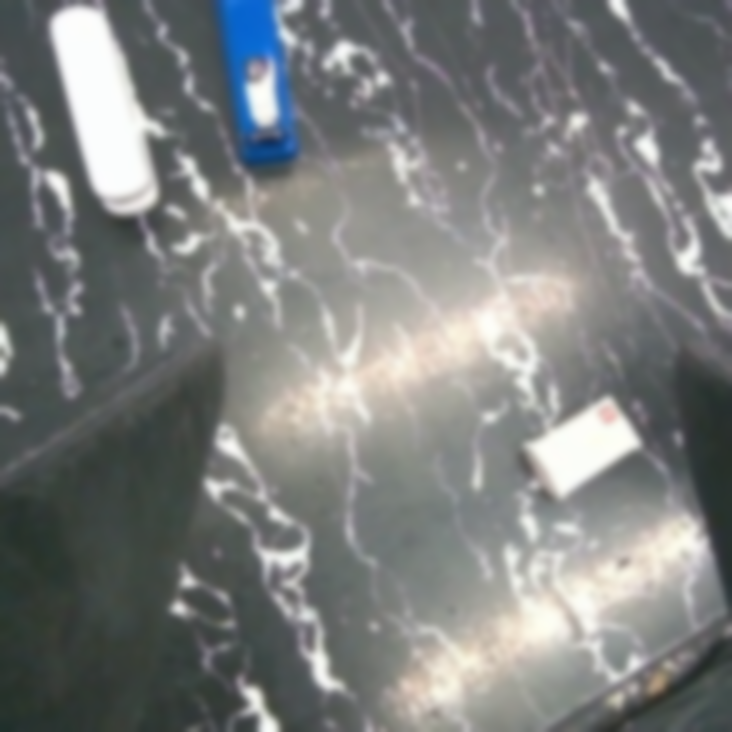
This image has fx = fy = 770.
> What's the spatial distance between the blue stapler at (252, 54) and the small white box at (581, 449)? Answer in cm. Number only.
27.7
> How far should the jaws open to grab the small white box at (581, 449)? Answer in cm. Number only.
3.0
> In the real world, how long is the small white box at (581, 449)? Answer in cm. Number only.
5.7
